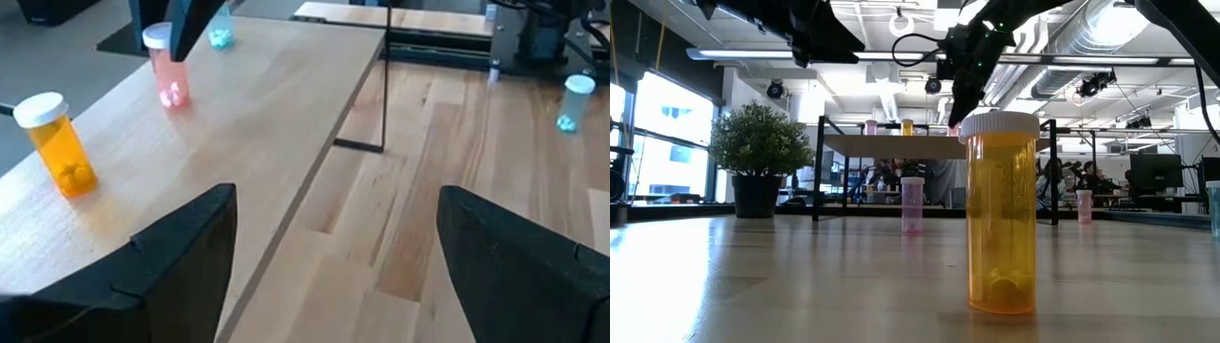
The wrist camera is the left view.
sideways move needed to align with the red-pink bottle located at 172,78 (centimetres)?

10.9 left

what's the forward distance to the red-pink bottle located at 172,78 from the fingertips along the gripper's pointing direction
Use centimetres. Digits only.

23.4

